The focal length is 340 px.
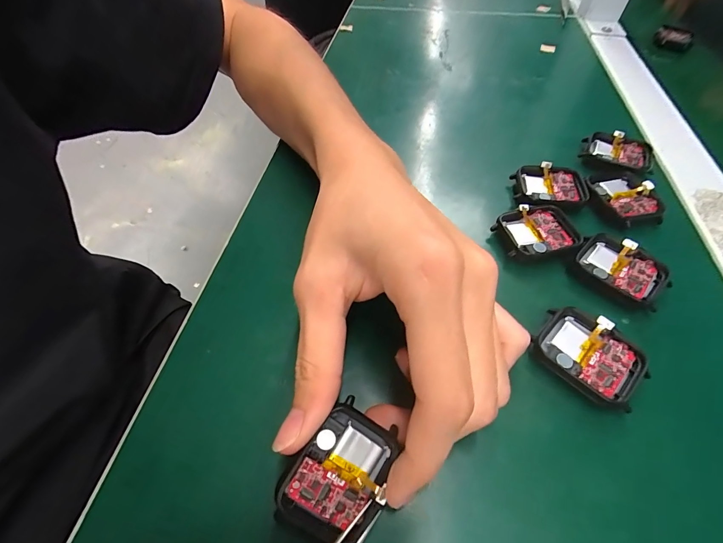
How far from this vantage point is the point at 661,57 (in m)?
0.39

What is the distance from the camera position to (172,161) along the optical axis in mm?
1453

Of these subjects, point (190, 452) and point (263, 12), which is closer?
point (190, 452)

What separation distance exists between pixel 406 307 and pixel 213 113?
189.1 cm

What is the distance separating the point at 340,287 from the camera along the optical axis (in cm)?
14.3

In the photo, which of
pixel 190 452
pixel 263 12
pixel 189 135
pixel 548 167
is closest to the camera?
pixel 190 452

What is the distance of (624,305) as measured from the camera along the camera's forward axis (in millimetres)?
183

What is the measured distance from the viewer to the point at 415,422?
11.5 cm

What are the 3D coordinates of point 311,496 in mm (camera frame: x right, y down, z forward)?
(-19, 84, 126)

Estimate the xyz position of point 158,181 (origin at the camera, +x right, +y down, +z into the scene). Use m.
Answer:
(-0.830, -0.368, 1.389)

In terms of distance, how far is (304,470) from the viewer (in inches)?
5.03

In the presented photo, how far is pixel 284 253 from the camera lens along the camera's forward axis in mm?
225

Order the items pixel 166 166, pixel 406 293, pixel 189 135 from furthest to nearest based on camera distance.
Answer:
pixel 189 135 > pixel 166 166 > pixel 406 293

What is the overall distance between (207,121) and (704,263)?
191.9 cm

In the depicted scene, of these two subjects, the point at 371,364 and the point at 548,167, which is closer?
the point at 371,364

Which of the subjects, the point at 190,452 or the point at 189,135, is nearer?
the point at 190,452

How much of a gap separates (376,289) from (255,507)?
10.5 centimetres

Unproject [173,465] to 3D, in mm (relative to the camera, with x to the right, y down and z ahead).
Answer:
(-81, 84, 147)

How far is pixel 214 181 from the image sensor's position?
4.597 ft

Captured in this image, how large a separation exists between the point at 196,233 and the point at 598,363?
4.261 ft

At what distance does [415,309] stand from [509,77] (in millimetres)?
337

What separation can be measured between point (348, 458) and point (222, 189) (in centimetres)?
142.4

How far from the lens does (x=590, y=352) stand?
16.4 centimetres
